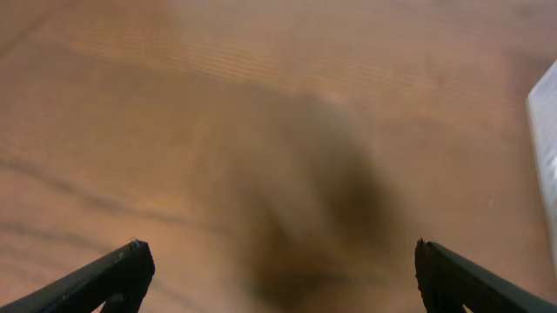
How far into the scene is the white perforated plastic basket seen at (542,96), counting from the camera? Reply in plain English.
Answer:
Maybe 30.2cm.
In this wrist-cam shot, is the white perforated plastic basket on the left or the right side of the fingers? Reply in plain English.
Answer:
Right, that's it.
